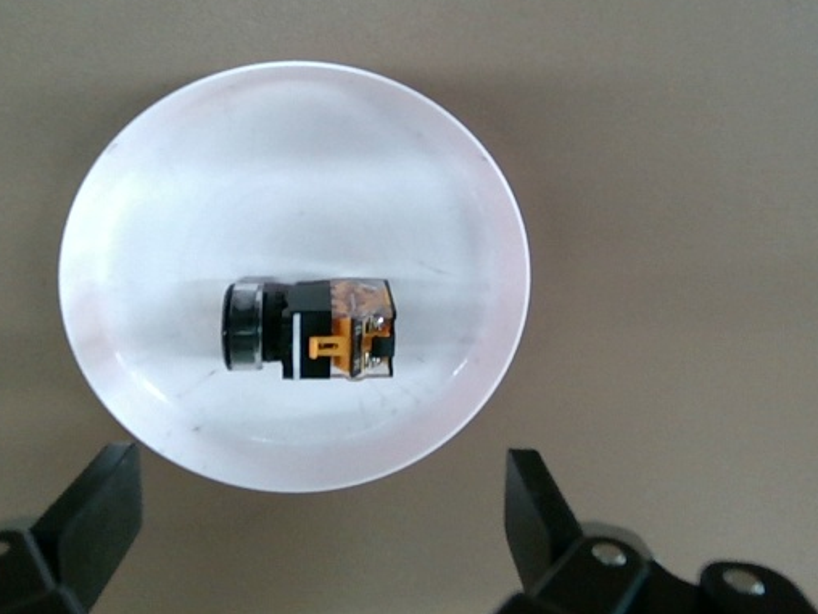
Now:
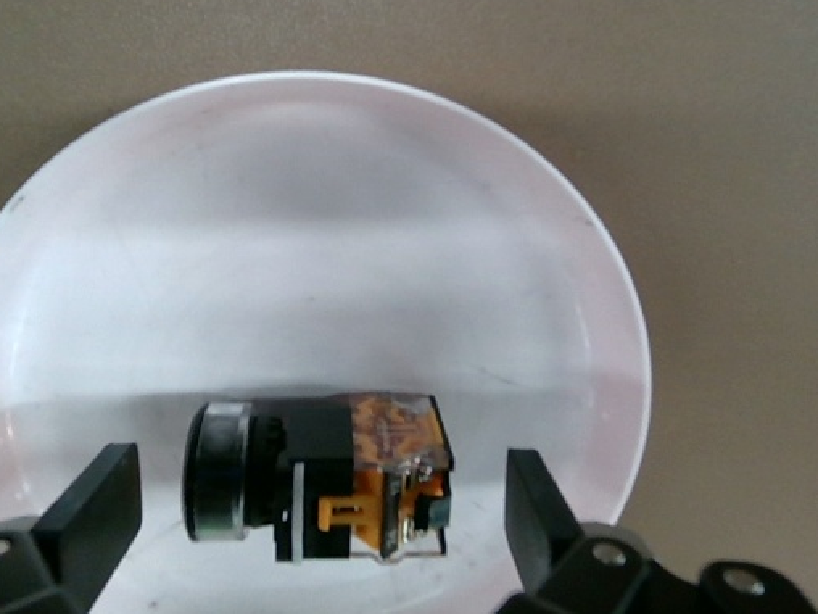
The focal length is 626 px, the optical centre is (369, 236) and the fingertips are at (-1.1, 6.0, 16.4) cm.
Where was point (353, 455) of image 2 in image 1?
[331, 310]
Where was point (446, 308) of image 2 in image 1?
[395, 220]
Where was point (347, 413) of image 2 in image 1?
[327, 289]
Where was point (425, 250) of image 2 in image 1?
[380, 180]
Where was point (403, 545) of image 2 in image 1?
[365, 370]
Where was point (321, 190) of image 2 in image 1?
[308, 139]
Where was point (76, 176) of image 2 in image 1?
[146, 132]
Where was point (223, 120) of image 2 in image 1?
[242, 91]
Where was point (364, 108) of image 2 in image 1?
[337, 84]
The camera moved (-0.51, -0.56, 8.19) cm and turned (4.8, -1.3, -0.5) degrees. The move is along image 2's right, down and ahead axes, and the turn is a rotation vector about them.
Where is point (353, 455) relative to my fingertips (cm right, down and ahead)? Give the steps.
In image 1: (331, 310)
Lens distortion: small
Without the rotation = (331, 310) rotated by (-4.8, 1.3, 0.5) degrees = (344, 363)
Shift in y = 363 - 455 = -92 px
Pixels from centre = 363 - 236 = 127 px
Depth = (focal length * move down - pixels from centre * move ahead) / shift = (626 * (-0.56) - 127 * 8.19) / (-92) = (-350.56 - 1040.13) / (-92) = -1390.69 / (-92) = 15.1 cm
Right of the camera = (x - centre x) * depth / focal length = (353 - 369) * 15.1 / 626 = -0.4 cm
Down from the camera = (y - centre y) * depth / focal length = (455 - 236) * 15.1 / 626 = 5.3 cm
From the fingertips = (right, down, depth) - fingertips = (-0.4, 5.3, 15.1) - (-1.1, 6.0, 16.4) = (0.7, -0.7, -1.3) cm
Would the fingertips close on that exact spot? yes
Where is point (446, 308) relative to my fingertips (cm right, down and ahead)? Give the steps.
In image 1: (395, 220)
Lens distortion: small
Without the rotation = (395, 220) rotated by (-4.8, 1.3, 0.5) degrees = (409, 273)
Shift in x = 409 - 446 = -37 px
Pixels from centre = 409 - 369 = 40 px
Depth = (focal length * move right - pixels from centre * move ahead) / shift = (626 * (-0.51) - 40 * 8.19) / (-37) = (-319.26 - 327.6) / (-37) = -646.86 / (-37) = 17.5 cm
Right of the camera = (x - centre x) * depth / focal length = (446 - 369) * 17.5 / 626 = 2.2 cm
Down from the camera = (y - centre y) * depth / focal length = (308 - 236) * 17.5 / 626 = 2.0 cm
From the fingertips = (right, down, depth) - fingertips = (2.2, 2.0, 17.5) - (-1.1, 6.0, 16.4) = (3.3, -4.0, 1.1) cm
Would the fingertips close on that exact spot? no
